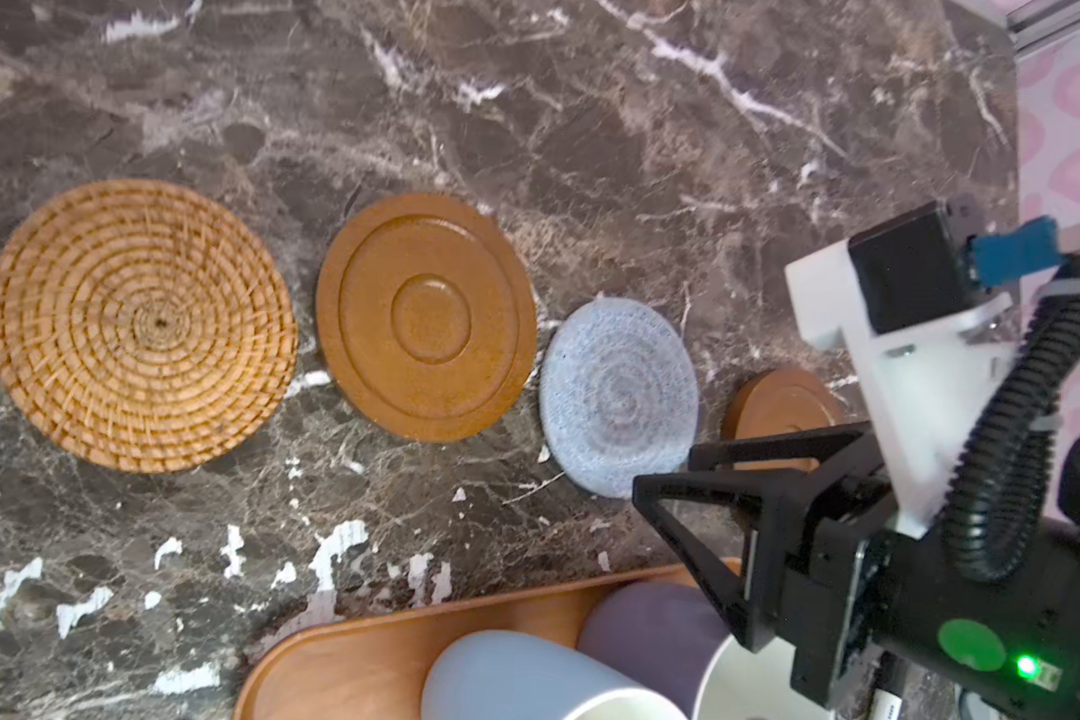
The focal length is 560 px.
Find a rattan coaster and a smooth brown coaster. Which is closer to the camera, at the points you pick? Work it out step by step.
Rattan coaster: pixel (140, 307), depth: about 21.7 cm
Smooth brown coaster: pixel (422, 297), depth: about 26.2 cm
Compare the depths: 21.7 < 26.2
Closer to the camera: rattan coaster
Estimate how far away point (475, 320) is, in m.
0.27
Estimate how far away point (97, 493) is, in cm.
21.4
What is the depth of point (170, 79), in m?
0.23
